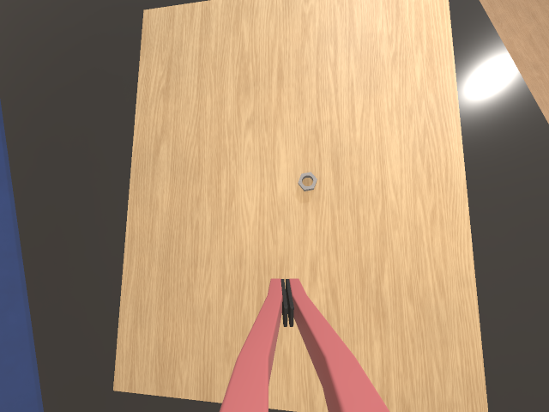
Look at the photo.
range point 253,69 to the nut located at 304,176: 6.4 inches
depth of point 399,102: 10.5 inches
closest to lens, the nut located at 304,176 or point 231,31: the nut located at 304,176
point 253,69 depth estimate: 11.7 inches
point 171,99 z distance from camera: 12.2 inches
point 399,178 depth: 10.1 inches
3D distance between point 415,27 and point 399,102: 3.9 inches
point 147,316 camera range: 11.0 inches
